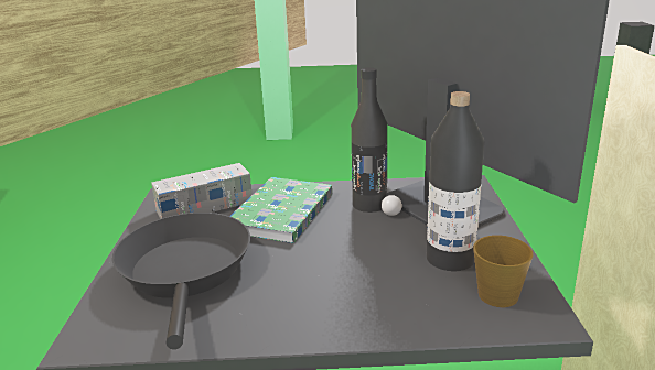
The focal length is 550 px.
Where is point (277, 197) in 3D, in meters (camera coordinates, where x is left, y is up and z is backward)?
(0.109, -0.027, -1.210)

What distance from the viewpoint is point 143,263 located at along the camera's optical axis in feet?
3.39

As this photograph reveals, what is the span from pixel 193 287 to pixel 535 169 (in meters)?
0.61

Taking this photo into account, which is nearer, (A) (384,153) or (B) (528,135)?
(B) (528,135)

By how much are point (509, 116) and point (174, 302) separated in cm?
63.8

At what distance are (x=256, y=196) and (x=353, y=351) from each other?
1.641 feet

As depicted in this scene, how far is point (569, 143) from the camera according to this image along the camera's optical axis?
880mm

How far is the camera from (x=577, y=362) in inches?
59.35

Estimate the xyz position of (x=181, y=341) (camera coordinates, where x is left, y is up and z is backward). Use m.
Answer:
(0.193, -0.208, -0.751)

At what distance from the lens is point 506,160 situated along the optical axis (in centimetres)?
100.2

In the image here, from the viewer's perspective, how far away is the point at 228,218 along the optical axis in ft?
3.59

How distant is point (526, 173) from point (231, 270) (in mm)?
545

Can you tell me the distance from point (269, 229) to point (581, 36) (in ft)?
2.12

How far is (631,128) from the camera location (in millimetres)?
1169

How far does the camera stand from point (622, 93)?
1195mm

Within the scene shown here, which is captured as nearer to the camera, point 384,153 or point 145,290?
point 145,290

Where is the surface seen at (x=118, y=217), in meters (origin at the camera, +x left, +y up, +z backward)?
(1.032, -0.160, -2.783)

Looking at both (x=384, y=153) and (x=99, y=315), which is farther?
(x=384, y=153)

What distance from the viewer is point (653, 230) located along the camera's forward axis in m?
1.11

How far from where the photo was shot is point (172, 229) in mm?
1105

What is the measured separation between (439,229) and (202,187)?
51.3 cm
